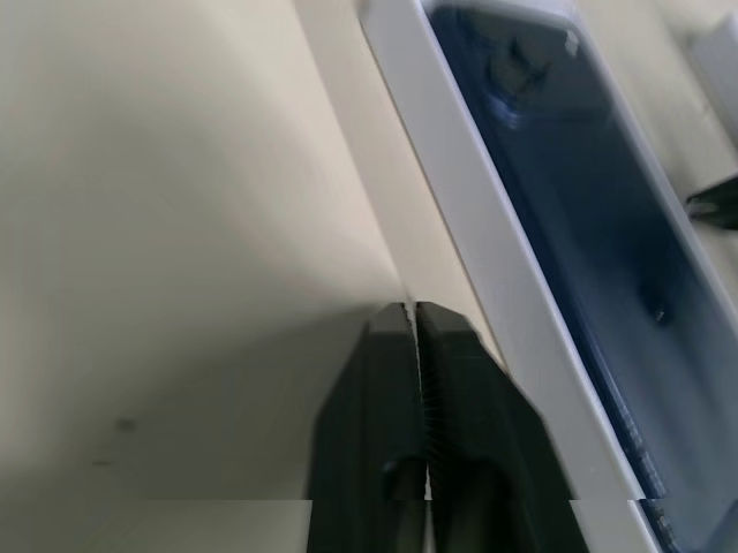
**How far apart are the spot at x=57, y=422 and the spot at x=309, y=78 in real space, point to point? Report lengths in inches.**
Approx. 3.8 in

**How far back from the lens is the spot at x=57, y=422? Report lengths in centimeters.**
Approx. 7.1 cm

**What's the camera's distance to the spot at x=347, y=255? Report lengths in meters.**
Approx. 0.105 m

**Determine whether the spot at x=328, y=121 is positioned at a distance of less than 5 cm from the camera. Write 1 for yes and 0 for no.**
0

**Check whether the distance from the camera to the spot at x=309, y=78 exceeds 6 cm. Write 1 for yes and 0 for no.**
1

